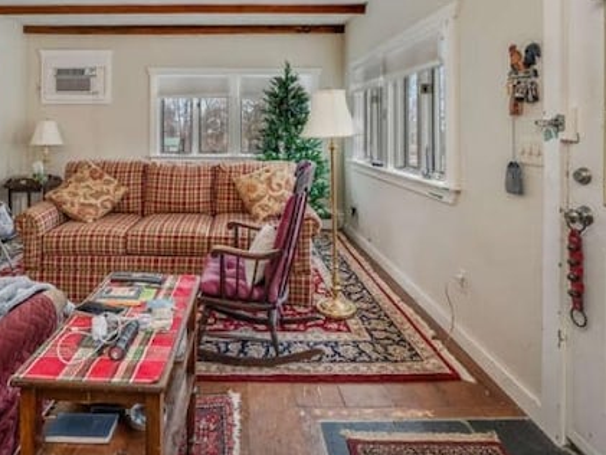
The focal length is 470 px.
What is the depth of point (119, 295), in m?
1.91
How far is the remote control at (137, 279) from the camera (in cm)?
210.4
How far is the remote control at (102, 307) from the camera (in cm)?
172.3
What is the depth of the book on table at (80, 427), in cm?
136.1
